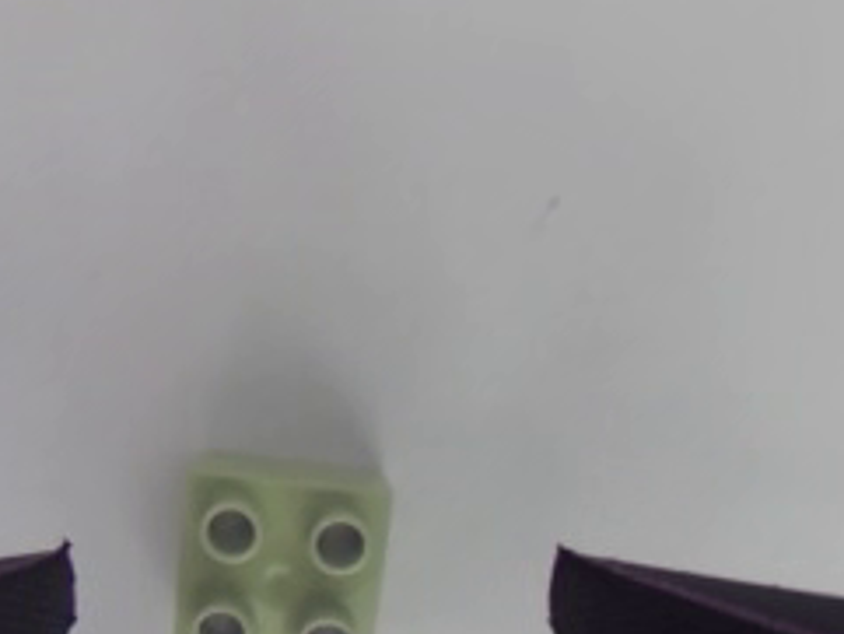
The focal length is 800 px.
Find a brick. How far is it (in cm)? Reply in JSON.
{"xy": [288, 569], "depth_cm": 12.0}
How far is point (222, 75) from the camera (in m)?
0.14
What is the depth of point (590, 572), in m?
0.09
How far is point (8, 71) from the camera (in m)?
0.13
